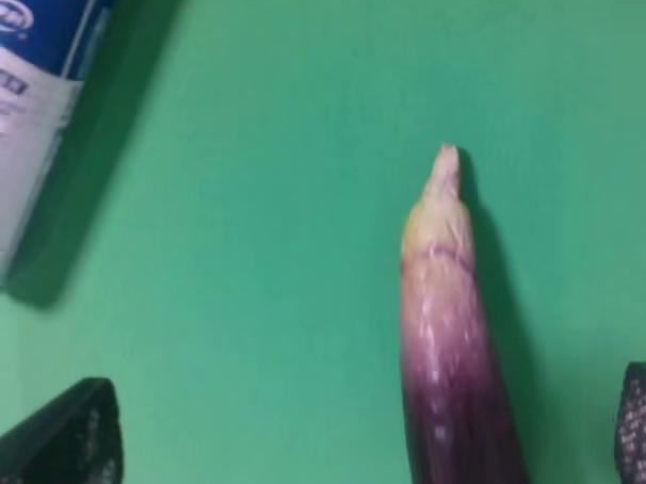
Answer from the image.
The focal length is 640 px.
Left or right of the claw is the eggplant near column 461, row 431? Use a full sentence. Answer: To grasp the eggplant near column 461, row 431, the jaws have to slide right.
The eggplant near column 461, row 431: how far in front of the fingers, along the direction the hand points (mm)? Use a full sentence. Answer: Along the tool axis, the eggplant near column 461, row 431 sits beyond the tool tip by 71 mm.
